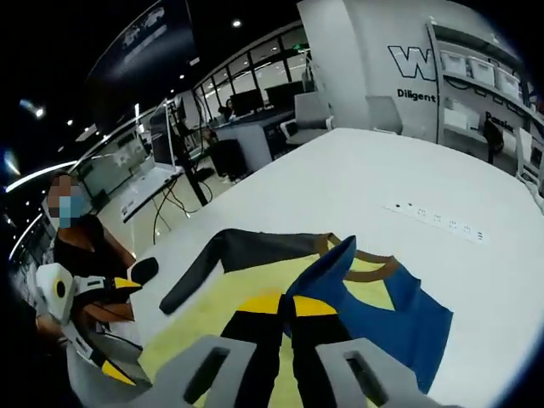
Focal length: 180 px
- Which one is deeper in the image, pixel (218, 172) or pixel (177, 341)?
- pixel (218, 172)
- Which has the larger distance to the camera, pixel (403, 304) or pixel (276, 276)?
- pixel (276, 276)
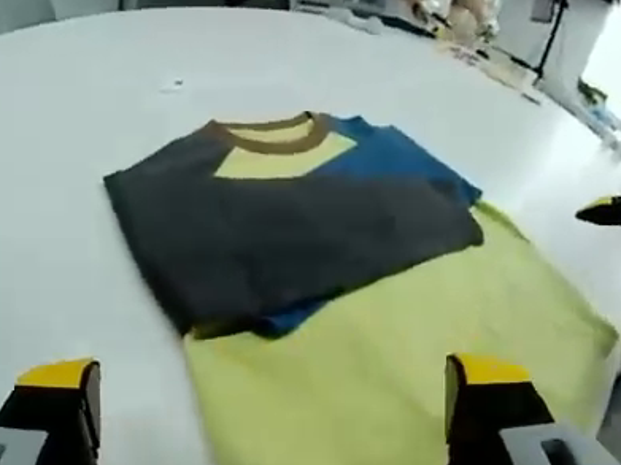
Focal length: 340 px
- Which one is deeper in the image, pixel (153, 262) or pixel (57, 183)?
- pixel (57, 183)
- Which has the larger distance to the camera, the blue sleeve @ (404, 157) or the dark grey sleeve @ (285, 227)?
- the blue sleeve
